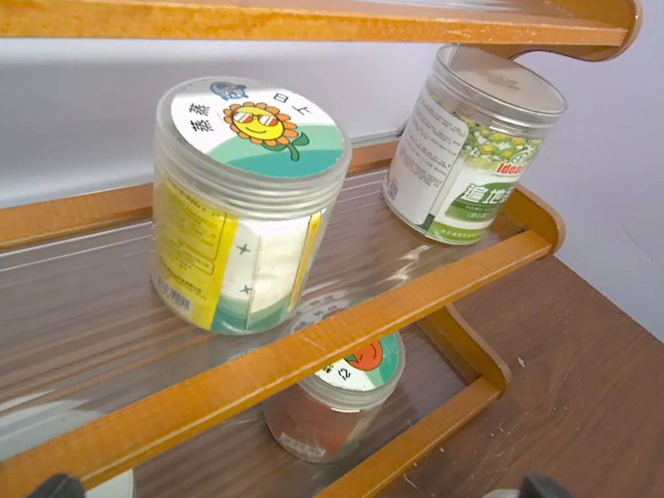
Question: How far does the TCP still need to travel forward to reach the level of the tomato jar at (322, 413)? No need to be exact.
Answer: 14 centimetres

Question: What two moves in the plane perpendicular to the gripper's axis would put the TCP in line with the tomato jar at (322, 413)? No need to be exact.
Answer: right by 2 centimetres and down by 15 centimetres

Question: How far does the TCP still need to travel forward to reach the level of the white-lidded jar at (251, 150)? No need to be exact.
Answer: 11 centimetres

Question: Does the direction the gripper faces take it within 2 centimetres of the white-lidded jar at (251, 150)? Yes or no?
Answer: no

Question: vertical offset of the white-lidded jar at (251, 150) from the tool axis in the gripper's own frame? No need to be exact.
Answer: up by 3 centimetres

